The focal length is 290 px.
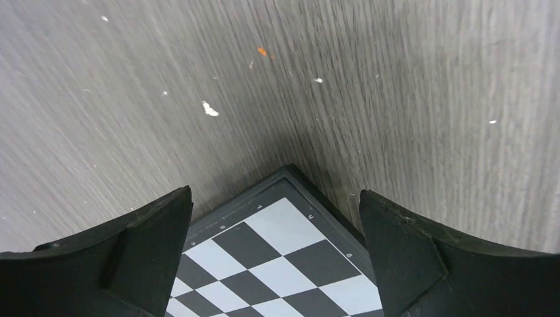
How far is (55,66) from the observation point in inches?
6.63

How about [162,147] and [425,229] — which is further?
[162,147]

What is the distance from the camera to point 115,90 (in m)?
0.167

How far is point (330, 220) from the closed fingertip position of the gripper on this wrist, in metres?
0.034

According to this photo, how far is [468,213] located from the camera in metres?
0.153

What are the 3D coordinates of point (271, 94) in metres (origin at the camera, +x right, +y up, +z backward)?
(-0.004, 0.033, -0.143)

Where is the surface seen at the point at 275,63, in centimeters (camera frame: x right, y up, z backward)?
(-0.2, 4.6, -13.3)

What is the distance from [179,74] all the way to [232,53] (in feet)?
0.111

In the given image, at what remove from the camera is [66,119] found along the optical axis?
19.2cm

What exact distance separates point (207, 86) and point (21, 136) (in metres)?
0.174

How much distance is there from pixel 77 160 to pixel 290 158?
0.553 feet

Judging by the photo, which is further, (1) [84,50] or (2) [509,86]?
(1) [84,50]

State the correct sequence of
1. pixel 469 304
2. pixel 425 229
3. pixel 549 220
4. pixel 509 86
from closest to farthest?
pixel 469 304 < pixel 425 229 < pixel 509 86 < pixel 549 220

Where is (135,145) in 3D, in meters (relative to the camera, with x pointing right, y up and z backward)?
(-0.097, 0.010, -0.190)

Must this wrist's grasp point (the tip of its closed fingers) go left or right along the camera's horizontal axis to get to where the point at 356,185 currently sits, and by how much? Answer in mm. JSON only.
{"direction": "right", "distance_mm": 46}

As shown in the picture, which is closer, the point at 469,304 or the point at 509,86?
the point at 469,304

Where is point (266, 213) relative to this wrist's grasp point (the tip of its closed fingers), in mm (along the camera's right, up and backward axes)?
(-5, -13, -14)

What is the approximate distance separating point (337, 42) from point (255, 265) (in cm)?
14.8

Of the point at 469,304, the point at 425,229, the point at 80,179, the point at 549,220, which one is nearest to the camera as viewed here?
the point at 469,304

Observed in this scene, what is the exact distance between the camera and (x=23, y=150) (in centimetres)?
22.6

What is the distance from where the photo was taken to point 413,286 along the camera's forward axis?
0.296ft

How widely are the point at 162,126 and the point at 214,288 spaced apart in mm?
138

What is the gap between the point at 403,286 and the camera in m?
0.097

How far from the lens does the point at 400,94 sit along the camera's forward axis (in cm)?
12.7

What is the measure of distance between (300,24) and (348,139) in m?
0.060

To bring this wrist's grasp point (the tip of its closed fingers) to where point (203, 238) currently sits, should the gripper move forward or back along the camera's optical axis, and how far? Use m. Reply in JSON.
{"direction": "forward", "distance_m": 0.044}

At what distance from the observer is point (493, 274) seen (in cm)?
5.7
